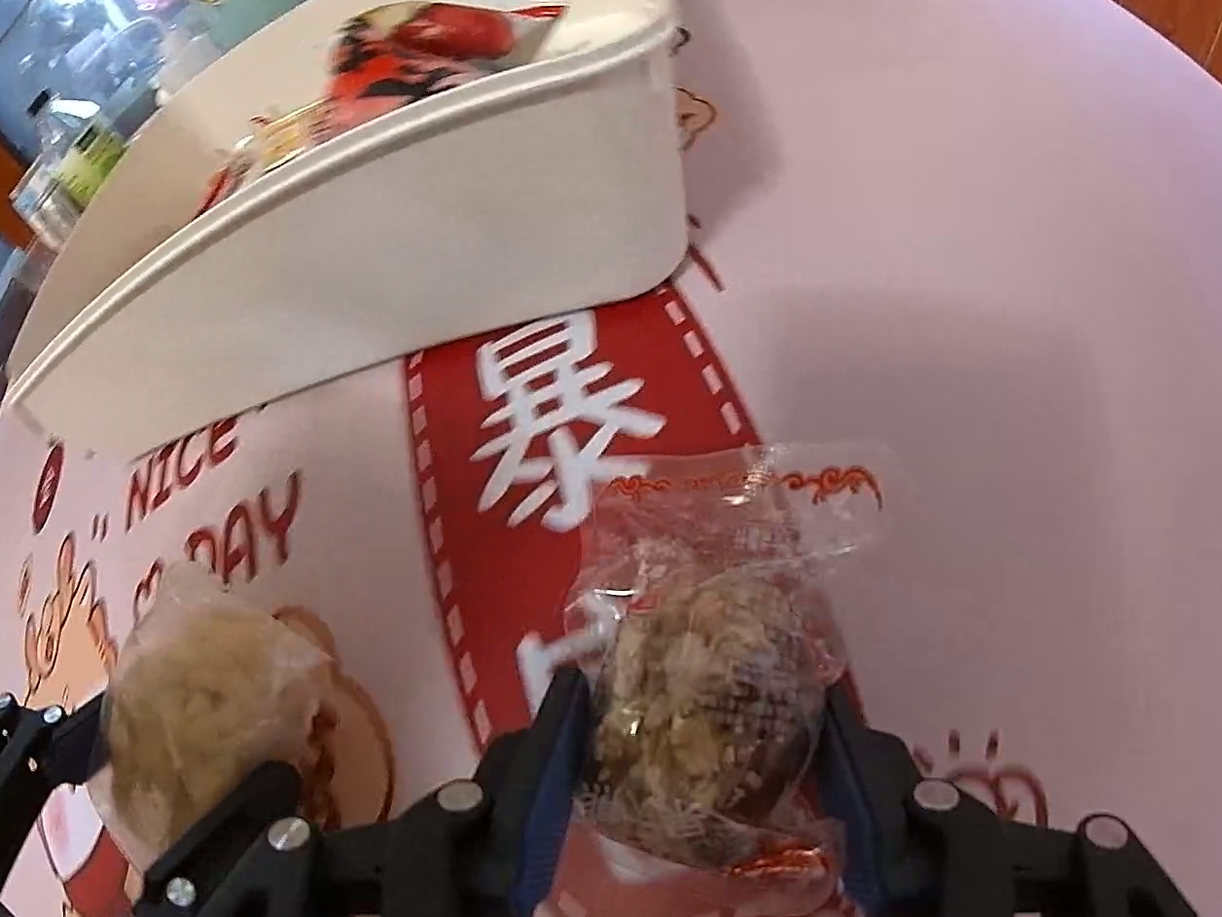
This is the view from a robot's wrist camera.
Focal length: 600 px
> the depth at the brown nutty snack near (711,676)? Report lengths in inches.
roughly 3.8 in
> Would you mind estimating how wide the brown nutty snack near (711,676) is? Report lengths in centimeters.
roughly 4.0 cm
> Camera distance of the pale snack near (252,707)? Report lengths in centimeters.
roughly 11.3 cm
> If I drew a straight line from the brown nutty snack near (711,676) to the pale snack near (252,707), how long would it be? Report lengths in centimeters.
roughly 11.6 cm
